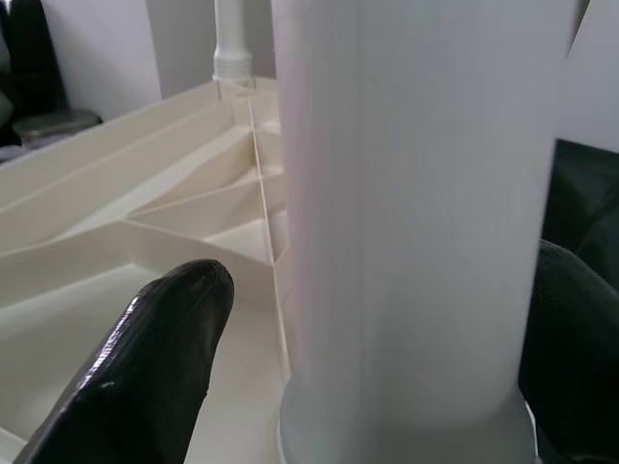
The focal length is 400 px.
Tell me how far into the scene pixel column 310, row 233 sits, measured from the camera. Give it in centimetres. around 6.3 centimetres
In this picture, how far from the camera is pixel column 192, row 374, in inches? around 2.8 inches
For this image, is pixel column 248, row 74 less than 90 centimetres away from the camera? yes
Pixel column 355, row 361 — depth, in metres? around 0.065 metres
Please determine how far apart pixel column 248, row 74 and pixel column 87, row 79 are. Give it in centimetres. around 56.6 centimetres
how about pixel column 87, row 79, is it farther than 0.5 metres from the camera yes
